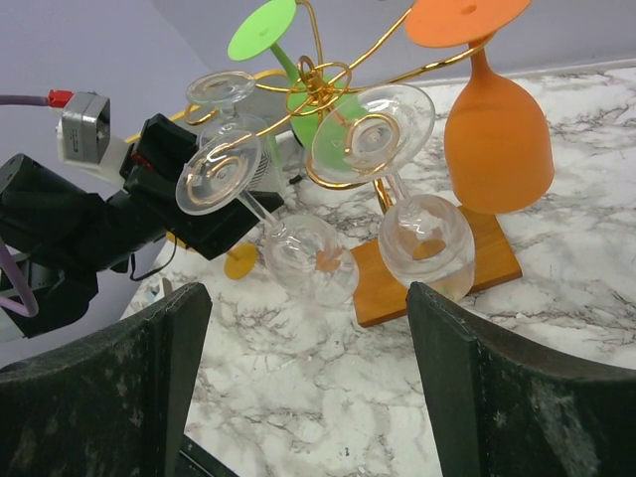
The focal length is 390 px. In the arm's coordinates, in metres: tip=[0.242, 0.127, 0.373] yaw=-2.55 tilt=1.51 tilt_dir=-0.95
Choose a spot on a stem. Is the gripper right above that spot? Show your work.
Stem: at (256, 209)
Going straight down, the gripper lands at: (477, 436)
Gap right in the picture ~ -0.098 m
Gap up in the picture ~ 0.144 m
Picture right, in the arm's axes = (cos(yaw), sin(yaw)) = (cos(-2.55), sin(-2.55)) = (-0.830, -0.558)
Picture up, in the arm's axes = (-sin(yaw), cos(yaw)) = (0.558, -0.830)
Move = gap right * picture right + gap up * picture up = -0.098 * (-0.830, -0.558) + 0.144 * (0.558, -0.830) = (0.162, -0.065) m
New position = tip + move = (0.242, 0.127) + (0.162, -0.065) = (0.404, 0.062) m
Distance to move = sqrt(0.162**2 + (-0.065)**2) = 0.175 m
Lined up (within 0.02 m)? 0.175 >= 0.02, so no
